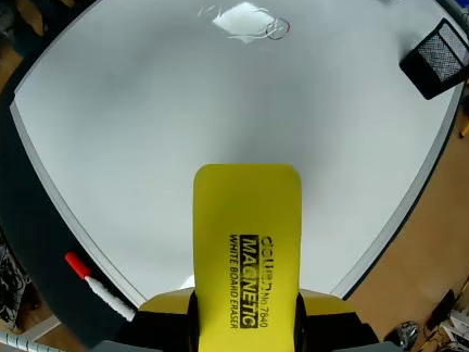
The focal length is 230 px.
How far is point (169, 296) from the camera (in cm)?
8.7
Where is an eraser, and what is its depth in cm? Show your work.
Position in the image: (248, 264)
Endpoints: (193, 271), (300, 271)
Span in pixels = 300 - 193 = 107 px
True span ≈ 4.6 cm
Distance from the camera = focal length × true span / span in pixels = 230 × 4.6 / 107 = 9.9 cm
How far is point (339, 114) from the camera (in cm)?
23.5
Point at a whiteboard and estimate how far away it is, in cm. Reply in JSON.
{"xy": [220, 111], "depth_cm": 22.9}
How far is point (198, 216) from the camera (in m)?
0.095
